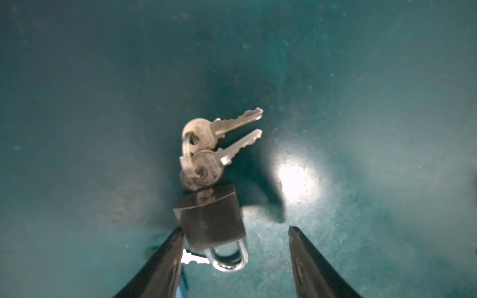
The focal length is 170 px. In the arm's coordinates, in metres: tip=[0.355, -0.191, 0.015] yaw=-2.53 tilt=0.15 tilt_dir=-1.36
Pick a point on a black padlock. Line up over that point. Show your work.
Black padlock: pixel (210, 219)
Spot straight below the gripper: (234, 239)
Offset right in the picture ≈ -0.012 m
Offset up in the picture ≈ 0.018 m
Picture right, in the arm's axes = (cos(yaw), sin(yaw)) = (cos(-2.53), sin(-2.53)) = (-0.819, -0.574)
Picture up, in the arm's axes = (-sin(yaw), cos(yaw)) = (0.574, -0.819)
Move = offset right × picture right + offset up × picture up = -0.012 × (-0.819, -0.574) + 0.018 × (0.574, -0.819) = (0.020, -0.008) m
New position = tip + move = (0.355, -0.191) + (0.020, -0.008) = (0.375, -0.199) m
Length of the move = √(0.020² + (-0.008)²) = 0.022 m
Lined up to begin with (within 0.02 m)? 0.022 ≥ 0.02, so no
